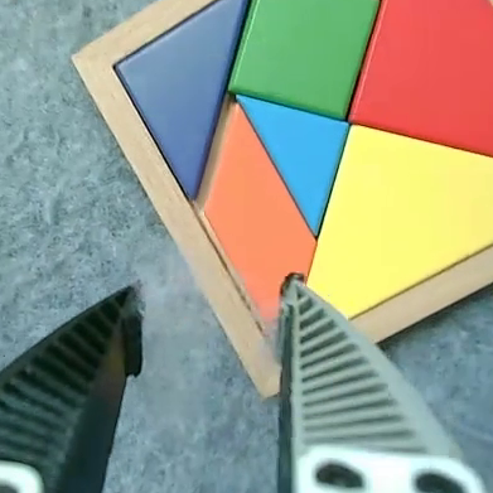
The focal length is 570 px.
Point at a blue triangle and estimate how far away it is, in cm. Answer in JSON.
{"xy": [175, 77], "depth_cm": 17.2}
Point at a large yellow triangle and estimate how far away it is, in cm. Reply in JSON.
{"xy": [416, 206], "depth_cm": 16.3}
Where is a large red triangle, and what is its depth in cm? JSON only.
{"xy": [448, 80], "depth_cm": 16.1}
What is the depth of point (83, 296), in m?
0.186
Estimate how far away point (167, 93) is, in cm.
17.3
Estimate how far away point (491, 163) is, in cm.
16.0
